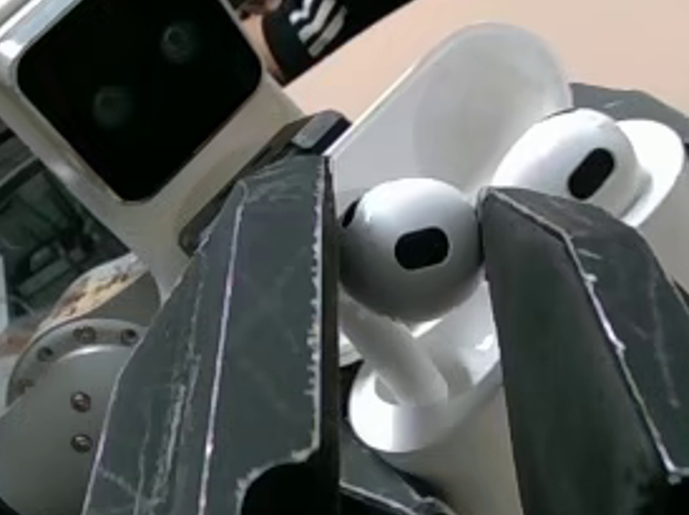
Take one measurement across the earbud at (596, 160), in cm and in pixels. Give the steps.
Physical size ≈ 1.9 cm
Opposite edges: (516, 141), (643, 171)
Size in pixels = sqrt((643 - 516)^2 + (171 - 141)^2) = 130 px
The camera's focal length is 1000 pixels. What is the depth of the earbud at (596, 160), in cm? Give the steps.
Distance = focal length * physical size / size in pixels = 1000 * 1.9 / 130 = 14.6 cm
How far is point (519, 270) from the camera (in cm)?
8.9
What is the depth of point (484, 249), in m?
0.101
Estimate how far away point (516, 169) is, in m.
0.145
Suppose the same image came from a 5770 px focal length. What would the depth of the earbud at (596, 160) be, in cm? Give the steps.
Distance = focal length * physical size / size in pixels = 5770 * 1.9 / 130 = 84.3 cm
